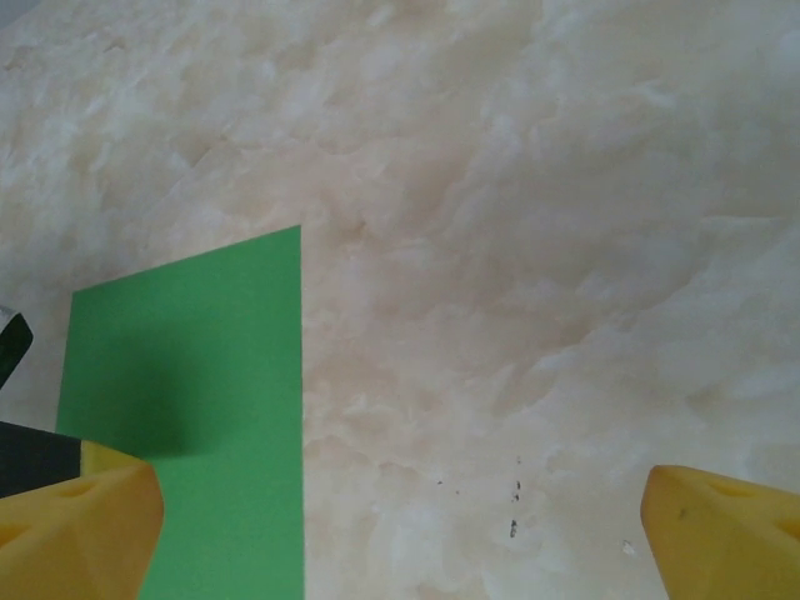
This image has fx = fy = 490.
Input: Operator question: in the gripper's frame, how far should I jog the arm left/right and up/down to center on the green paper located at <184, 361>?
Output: left by 4.9 in; down by 3.1 in
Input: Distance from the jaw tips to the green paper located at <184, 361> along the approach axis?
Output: 6.8 in
